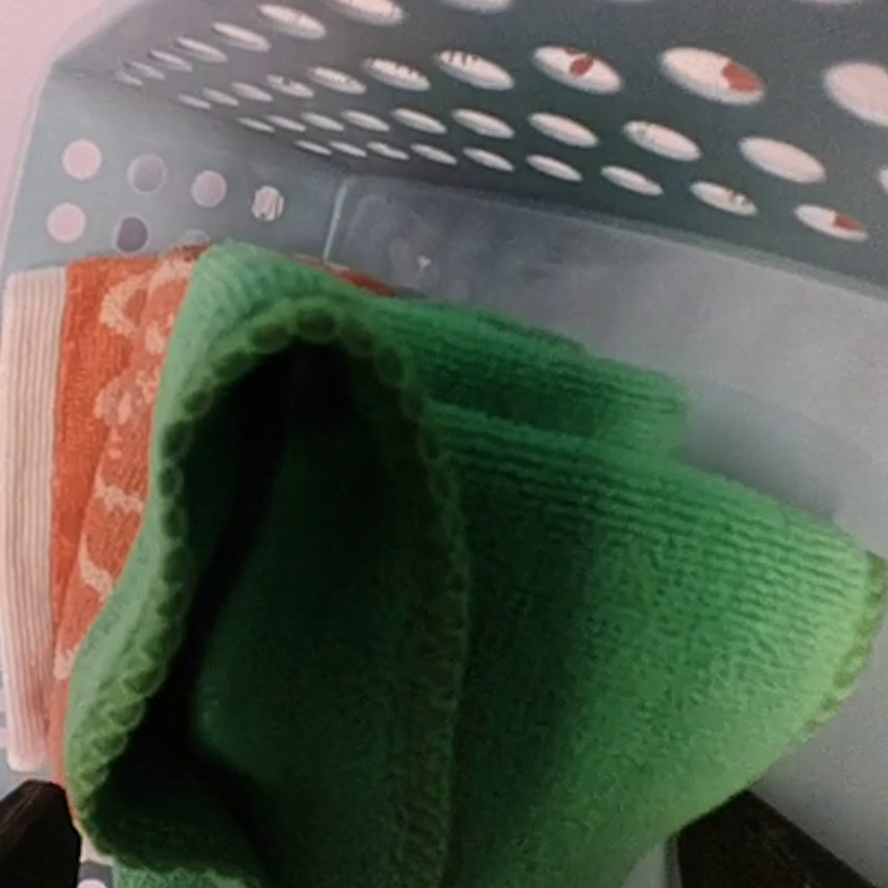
Moving the green towel at [430, 651] toward the cloth at [31, 304]: up or down, as seen in the picture? up
Left or right: which lateral move takes the gripper away from the cloth at [31, 304]? right
In this image, would the green towel at [430, 651] be right or left of the cloth at [31, 304]? right
Does sliding the green towel at [430, 651] across to the cloth at [31, 304] bring it closer to the camera or take it farther from the camera? farther
